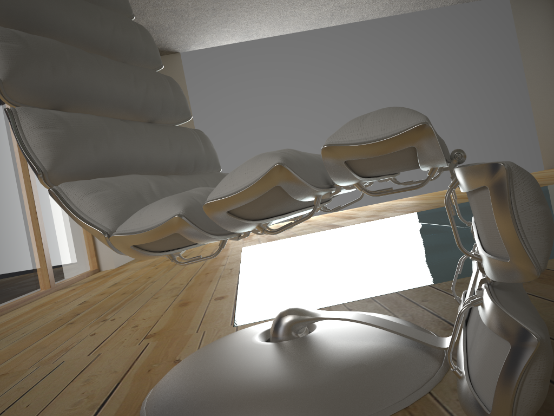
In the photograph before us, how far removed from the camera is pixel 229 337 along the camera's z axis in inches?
37.4

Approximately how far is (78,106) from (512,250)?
76 cm

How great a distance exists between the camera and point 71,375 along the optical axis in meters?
1.11

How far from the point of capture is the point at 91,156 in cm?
77

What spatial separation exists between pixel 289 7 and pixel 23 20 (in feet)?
16.6

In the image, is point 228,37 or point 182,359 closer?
point 182,359

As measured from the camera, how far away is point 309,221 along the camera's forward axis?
5427mm

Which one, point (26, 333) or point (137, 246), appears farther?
point (26, 333)

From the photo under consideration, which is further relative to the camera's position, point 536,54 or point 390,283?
point 536,54

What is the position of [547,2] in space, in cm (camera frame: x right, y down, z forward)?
(374, -263, 663)

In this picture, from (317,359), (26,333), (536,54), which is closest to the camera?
(317,359)

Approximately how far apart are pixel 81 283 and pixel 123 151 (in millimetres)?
2859

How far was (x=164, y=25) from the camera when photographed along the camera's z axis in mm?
5336

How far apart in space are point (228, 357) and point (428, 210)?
3168 mm

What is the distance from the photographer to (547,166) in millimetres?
6571

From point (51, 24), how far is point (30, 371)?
86 centimetres

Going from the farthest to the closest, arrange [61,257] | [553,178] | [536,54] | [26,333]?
[536,54] > [553,178] > [61,257] > [26,333]

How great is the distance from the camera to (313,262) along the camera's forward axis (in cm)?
215

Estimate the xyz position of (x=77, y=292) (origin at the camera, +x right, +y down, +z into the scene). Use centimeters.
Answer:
(-117, 58, 281)

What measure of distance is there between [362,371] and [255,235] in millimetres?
4174

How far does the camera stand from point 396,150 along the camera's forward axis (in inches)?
20.6

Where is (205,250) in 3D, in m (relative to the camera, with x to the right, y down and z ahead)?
(-0.61, 0.49, 4.12)

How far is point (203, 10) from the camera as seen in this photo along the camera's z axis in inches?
202
